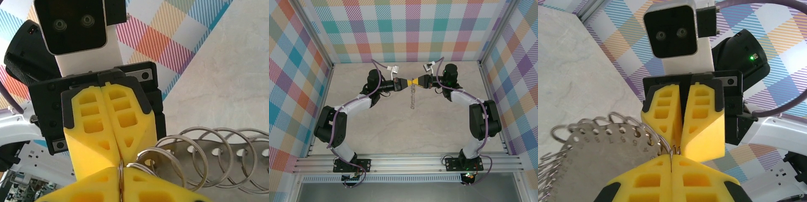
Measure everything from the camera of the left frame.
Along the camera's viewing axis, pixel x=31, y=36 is 21.1 centimetres out.
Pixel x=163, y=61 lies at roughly 74.4 centimetres from the camera.
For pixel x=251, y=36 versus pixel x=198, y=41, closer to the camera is pixel x=251, y=36.
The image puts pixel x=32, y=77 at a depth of 21.8 centimetres.
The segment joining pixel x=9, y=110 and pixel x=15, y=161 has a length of 14.3 centimetres.
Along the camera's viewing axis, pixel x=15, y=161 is 43.2 centimetres out.
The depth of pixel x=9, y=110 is 35.0 centimetres.
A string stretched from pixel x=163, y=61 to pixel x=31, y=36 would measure 57.5 centimetres.
